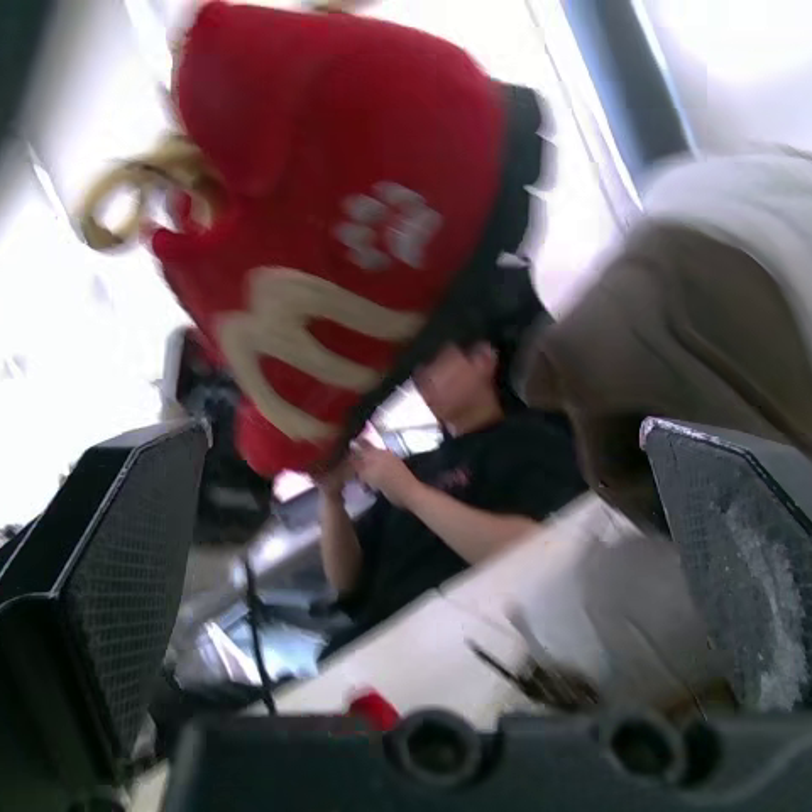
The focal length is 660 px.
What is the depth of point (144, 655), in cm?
7.6
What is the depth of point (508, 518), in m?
0.971
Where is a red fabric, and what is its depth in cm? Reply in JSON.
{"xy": [312, 109], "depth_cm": 12.8}
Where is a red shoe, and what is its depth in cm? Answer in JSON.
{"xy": [376, 164], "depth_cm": 13.0}
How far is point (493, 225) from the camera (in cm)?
13.5
